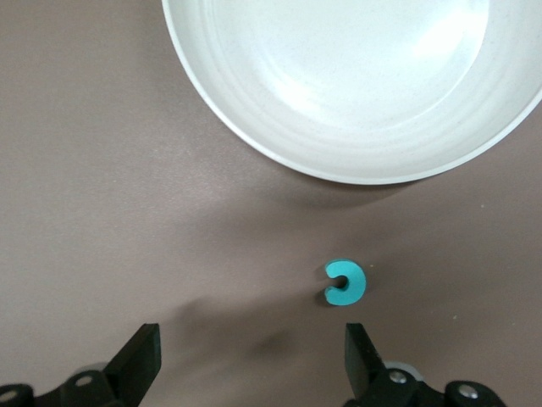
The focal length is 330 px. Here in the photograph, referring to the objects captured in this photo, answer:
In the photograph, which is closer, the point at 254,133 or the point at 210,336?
the point at 254,133

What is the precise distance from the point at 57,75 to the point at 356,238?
0.613ft

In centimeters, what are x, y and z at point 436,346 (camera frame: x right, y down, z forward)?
(9.4, 8.0, 18.7)

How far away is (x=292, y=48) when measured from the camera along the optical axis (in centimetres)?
17.4

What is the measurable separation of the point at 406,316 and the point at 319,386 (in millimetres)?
64

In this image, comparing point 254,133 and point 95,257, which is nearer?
point 254,133

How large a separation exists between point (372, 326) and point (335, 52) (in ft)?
0.502

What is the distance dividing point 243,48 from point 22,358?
0.691ft

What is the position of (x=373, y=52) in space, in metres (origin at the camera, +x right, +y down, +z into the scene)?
(0.054, -0.083, 0.176)

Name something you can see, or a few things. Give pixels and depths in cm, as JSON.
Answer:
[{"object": "beige-white plate", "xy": [339, 84], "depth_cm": 17.6}]

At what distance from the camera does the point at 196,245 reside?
183 mm

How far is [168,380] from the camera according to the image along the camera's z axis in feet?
0.612

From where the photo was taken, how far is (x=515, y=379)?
0.189 metres

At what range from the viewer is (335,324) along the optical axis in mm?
186

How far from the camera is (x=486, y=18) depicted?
175mm

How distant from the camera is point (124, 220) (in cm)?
18.2

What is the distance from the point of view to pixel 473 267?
7.31 inches

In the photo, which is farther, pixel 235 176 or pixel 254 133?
pixel 235 176
